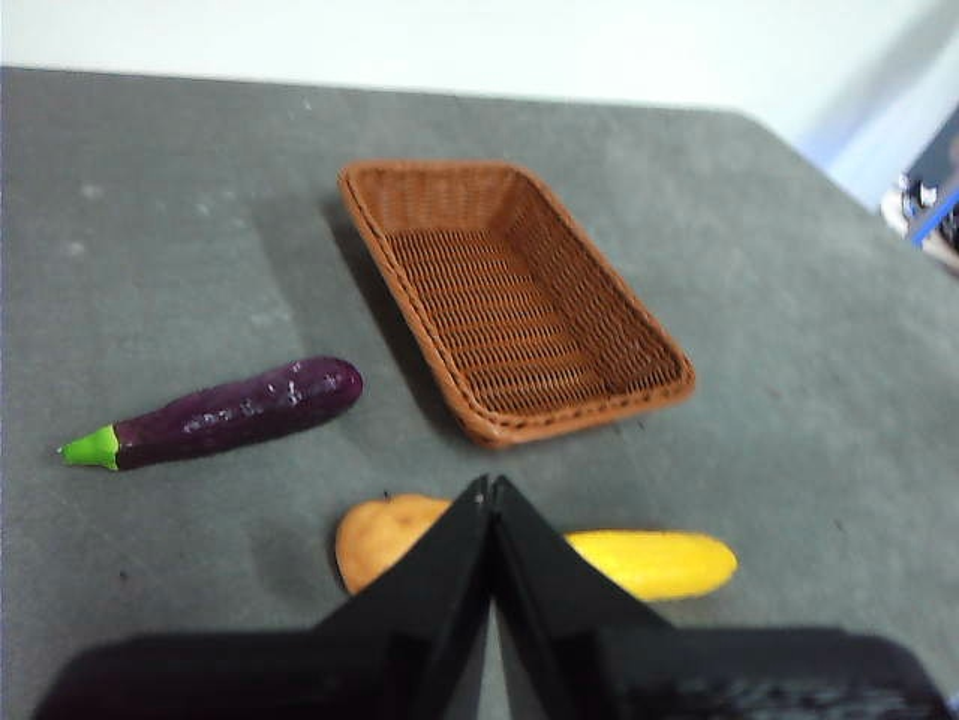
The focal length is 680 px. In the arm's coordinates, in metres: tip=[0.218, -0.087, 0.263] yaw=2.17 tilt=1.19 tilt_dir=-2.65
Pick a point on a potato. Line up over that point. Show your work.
Potato: pixel (387, 537)
Spot straight below the gripper: below the image
Gap right in the image ~ 0.000 m
Gap up in the image ~ 0.116 m
Image right, in the arm's axes = (cos(yaw), sin(yaw)) = (cos(2.17), sin(2.17)) = (-0.564, 0.826)
Image up, in the arm's axes = (-sin(yaw), cos(yaw)) = (-0.826, -0.564)
Move = gap right * image right + gap up * image up = 0.000 * (-0.564, 0.826) + 0.116 * (-0.826, -0.564) = (-0.096, -0.065) m
Goal = tip + move = (0.218, -0.087) + (-0.096, -0.065) = (0.122, -0.152) m
Length of the move = sqrt((-0.096)**2 + (-0.065)**2) = 0.116 m
Lined up before moving (within 0.02 m)? 0.116 >= 0.02, so no
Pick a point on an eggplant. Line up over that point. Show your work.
Eggplant: pixel (227, 413)
Spot straight below the gripper: below the image
Gap right in the image ~ -0.099 m
Gap up in the image ~ 0.191 m
Image right, in the arm's axes = (cos(yaw), sin(yaw)) = (cos(2.17), sin(2.17)) = (-0.564, 0.826)
Image up, in the arm's axes = (-sin(yaw), cos(yaw)) = (-0.826, -0.564)
Move = gap right * image right + gap up * image up = -0.099 * (-0.564, 0.826) + 0.191 * (-0.826, -0.564) = (-0.102, -0.189) m
Goal = tip + move = (0.218, -0.087) + (-0.102, -0.189) = (0.116, -0.276) m
Length of the move = sqrt((-0.102)**2 + (-0.189)**2) = 0.215 m
Lined up before moving (within 0.02 m)? 0.215 >= 0.02, so no
